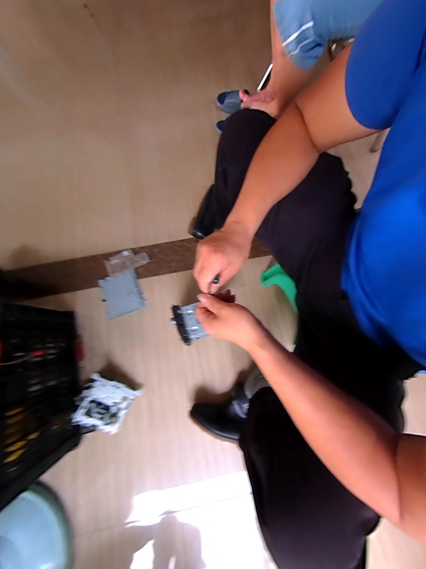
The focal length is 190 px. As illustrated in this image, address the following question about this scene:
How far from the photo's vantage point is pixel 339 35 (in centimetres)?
56.2

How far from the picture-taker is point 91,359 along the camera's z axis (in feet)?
2.380

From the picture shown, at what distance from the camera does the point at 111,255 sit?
82.1 centimetres

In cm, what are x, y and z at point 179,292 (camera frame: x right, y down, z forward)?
(-14.4, 3.3, 79.3)

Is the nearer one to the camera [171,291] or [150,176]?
[171,291]

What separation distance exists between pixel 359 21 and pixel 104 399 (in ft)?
4.690

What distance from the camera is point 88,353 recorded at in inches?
28.74

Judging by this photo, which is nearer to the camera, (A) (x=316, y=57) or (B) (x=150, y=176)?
(A) (x=316, y=57)

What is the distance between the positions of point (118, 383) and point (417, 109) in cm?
88.5

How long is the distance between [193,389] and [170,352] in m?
0.164

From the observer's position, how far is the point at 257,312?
78.7cm

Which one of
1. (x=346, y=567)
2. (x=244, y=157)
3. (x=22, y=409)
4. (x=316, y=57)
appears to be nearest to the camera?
(x=346, y=567)

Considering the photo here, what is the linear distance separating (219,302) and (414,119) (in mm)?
285

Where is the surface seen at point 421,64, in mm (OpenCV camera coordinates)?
(181, -190, 161)

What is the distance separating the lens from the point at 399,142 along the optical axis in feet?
0.621

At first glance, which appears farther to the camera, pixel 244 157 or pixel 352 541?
pixel 244 157

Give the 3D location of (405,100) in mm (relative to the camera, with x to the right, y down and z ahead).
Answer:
(184, -176, 178)

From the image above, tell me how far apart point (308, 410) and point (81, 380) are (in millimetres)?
798

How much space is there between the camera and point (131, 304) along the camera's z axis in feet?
2.532

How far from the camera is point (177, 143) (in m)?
1.533

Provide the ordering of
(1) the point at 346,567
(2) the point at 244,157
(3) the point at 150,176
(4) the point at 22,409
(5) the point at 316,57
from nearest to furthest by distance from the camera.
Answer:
(1) the point at 346,567 < (2) the point at 244,157 < (4) the point at 22,409 < (5) the point at 316,57 < (3) the point at 150,176

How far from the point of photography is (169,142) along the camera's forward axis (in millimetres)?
1500

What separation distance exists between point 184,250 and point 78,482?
3.116 ft
